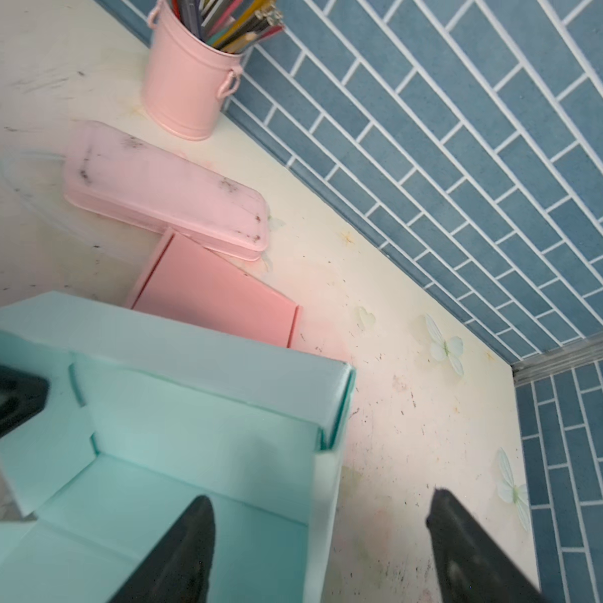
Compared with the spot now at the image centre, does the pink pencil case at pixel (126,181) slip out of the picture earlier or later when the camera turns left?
Later.
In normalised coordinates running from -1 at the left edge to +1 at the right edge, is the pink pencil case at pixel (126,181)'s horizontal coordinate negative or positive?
Negative.
